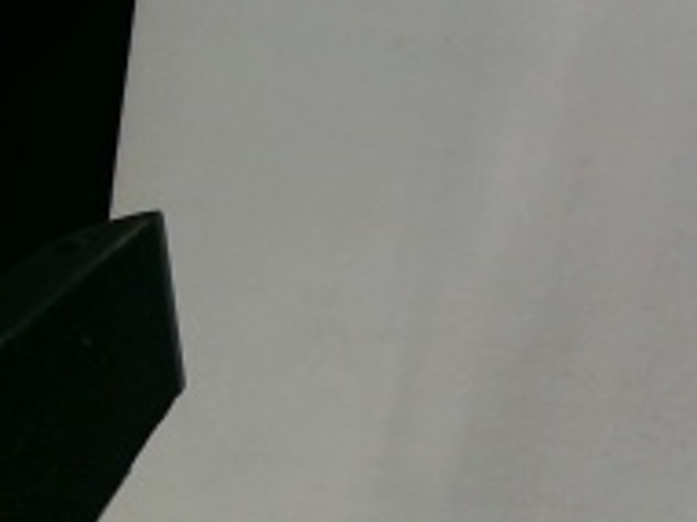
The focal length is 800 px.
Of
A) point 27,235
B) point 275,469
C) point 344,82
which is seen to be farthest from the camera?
point 27,235

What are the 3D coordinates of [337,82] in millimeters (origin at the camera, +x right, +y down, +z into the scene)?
(-3, -53, 234)

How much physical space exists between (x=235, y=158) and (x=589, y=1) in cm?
11.5

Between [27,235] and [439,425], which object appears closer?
[439,425]

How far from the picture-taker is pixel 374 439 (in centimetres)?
25.0

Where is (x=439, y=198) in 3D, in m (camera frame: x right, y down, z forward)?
(0.028, -0.019, 0.237)

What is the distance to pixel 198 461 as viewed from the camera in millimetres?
256

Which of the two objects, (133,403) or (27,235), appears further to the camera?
(27,235)

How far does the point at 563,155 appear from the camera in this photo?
9.11 inches

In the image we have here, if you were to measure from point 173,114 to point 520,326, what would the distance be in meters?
0.121

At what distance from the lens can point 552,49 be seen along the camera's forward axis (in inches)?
8.93

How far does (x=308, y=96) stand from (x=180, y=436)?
0.109 metres

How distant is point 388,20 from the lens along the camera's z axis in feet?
0.755

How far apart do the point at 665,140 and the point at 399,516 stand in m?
0.142

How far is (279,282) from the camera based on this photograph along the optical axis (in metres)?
0.245

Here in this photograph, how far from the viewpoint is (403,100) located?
23.3 cm

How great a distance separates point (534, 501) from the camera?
249 mm

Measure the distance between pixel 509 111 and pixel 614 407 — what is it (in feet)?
0.320

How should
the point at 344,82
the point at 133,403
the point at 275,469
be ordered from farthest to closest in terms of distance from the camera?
the point at 275,469 > the point at 344,82 > the point at 133,403

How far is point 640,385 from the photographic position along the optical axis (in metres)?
0.240

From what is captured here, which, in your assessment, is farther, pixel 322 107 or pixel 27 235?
pixel 27 235

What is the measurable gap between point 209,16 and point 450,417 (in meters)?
0.140

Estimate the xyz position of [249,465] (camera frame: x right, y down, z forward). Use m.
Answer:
(-0.028, 0.061, 0.255)
